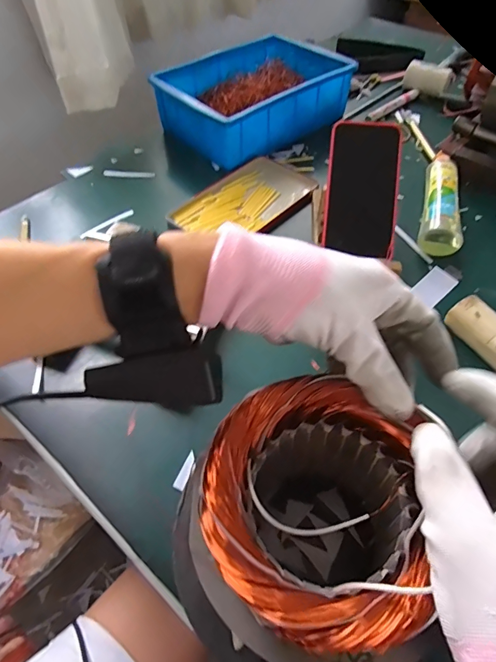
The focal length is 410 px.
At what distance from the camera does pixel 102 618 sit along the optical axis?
1.533ft

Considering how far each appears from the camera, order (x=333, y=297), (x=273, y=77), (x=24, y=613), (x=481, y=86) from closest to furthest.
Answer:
(x=333, y=297) < (x=481, y=86) < (x=273, y=77) < (x=24, y=613)

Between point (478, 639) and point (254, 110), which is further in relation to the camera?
point (254, 110)

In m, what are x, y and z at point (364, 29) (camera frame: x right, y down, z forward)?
(0.293, -0.761, 1.036)

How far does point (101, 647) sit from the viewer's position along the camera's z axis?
42.1cm

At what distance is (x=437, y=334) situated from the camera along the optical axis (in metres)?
0.237

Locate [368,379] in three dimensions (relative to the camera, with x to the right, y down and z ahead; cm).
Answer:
(6.3, 2.6, 21.5)

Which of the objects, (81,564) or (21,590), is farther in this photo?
(81,564)

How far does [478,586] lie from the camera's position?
0.154 meters

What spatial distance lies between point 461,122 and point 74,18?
1.931 feet

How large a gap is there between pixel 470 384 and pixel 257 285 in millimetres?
115

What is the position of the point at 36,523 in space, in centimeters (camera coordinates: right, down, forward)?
(-39.1, 35.7, 75.9)

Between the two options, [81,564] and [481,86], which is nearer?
[481,86]

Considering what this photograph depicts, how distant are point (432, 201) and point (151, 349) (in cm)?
45.4

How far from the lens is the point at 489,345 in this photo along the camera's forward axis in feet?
1.313

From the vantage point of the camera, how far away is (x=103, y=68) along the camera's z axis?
2.030ft

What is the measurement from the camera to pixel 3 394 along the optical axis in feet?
1.264

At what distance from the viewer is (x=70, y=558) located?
3.196 feet

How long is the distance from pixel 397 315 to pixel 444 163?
0.454m

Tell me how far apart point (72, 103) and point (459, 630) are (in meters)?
0.734

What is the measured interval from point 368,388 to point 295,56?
0.720 metres

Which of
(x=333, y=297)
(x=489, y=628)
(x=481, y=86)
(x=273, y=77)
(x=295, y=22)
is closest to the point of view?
(x=489, y=628)

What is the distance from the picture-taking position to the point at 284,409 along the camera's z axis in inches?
9.28
